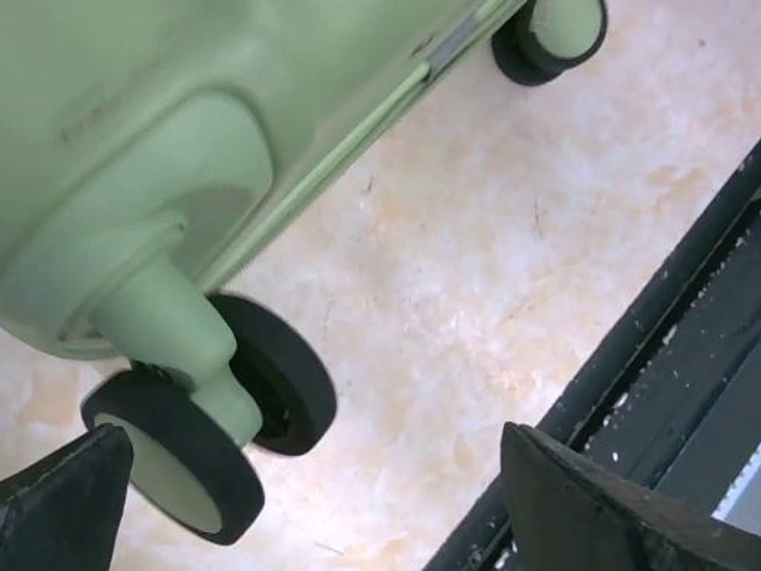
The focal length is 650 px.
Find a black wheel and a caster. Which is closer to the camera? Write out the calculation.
Black wheel: at (278, 369), depth ≈ 17.7 cm
Caster: at (547, 38), depth ≈ 39.2 cm
Depths: 17.7 < 39.2
Answer: black wheel
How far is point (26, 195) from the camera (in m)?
0.138
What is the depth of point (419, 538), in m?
0.418
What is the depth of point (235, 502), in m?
0.171
